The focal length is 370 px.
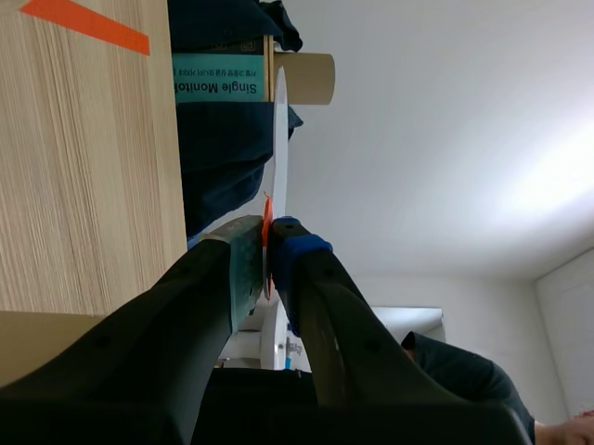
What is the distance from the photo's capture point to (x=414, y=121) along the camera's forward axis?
1.21 m

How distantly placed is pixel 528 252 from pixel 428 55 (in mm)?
1533

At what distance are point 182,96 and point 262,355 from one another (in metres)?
1.86

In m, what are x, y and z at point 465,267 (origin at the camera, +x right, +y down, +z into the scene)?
(1.028, 0.297, 2.284)

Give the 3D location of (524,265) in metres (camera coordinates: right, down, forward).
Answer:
(1.355, 0.275, 2.192)

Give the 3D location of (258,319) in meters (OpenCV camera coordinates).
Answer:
(-0.304, 0.680, 2.496)

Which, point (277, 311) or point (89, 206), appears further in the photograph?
point (277, 311)

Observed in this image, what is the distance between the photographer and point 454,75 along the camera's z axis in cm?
104.3

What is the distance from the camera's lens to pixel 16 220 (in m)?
0.21

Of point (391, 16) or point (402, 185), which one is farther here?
point (402, 185)

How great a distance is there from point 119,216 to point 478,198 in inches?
62.20

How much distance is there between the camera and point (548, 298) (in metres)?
2.29

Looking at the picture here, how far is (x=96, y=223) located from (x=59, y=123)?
0.08 metres

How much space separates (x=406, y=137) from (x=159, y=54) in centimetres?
103.1

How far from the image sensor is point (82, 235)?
0.906ft

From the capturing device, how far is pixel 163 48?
41.3 centimetres

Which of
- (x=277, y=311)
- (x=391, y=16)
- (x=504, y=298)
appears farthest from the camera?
(x=504, y=298)

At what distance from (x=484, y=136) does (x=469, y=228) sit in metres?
0.71

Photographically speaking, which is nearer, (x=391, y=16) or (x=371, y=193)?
(x=391, y=16)

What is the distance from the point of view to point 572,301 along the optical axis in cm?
207.7

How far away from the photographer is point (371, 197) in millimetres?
1637

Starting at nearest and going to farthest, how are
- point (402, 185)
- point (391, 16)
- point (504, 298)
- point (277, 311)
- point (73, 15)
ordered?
point (73, 15) → point (391, 16) → point (402, 185) → point (277, 311) → point (504, 298)

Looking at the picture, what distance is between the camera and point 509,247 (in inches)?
78.28
